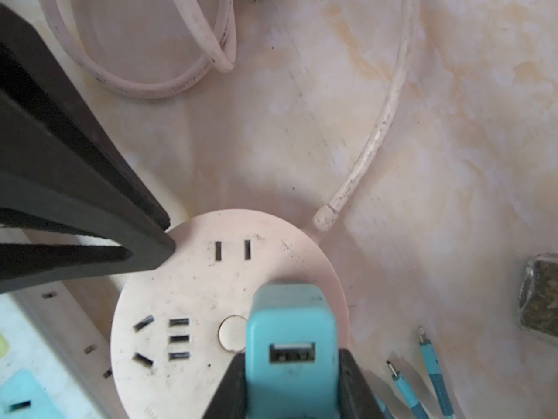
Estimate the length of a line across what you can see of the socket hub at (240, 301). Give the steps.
True span ≈ 9.7 cm
Opposite edges: (115, 381), (320, 250)
Span in pixels = √((320 - 115)² + (381 - 250)²) = 243 px
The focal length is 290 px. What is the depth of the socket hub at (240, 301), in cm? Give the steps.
Distance = focal length · true span / span in pixels = 290 · 9.7 / 243 = 11.6 cm
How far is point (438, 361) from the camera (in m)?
0.153
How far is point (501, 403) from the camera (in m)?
0.161
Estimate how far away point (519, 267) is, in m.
0.170
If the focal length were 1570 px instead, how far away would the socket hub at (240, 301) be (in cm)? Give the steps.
Distance = focal length · true span / span in pixels = 1570 · 9.7 / 243 = 62.7 cm
